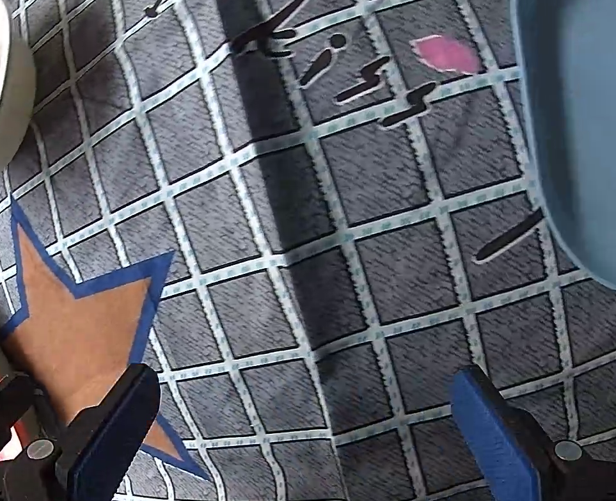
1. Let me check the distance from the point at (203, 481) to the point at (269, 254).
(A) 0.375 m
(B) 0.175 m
(B) 0.175 m
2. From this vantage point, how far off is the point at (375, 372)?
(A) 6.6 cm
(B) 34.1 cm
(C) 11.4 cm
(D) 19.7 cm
(D) 19.7 cm
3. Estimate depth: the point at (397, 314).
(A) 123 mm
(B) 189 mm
(B) 189 mm
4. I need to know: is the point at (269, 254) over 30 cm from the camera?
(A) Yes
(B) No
(B) No
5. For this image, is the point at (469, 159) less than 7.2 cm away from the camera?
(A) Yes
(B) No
(B) No
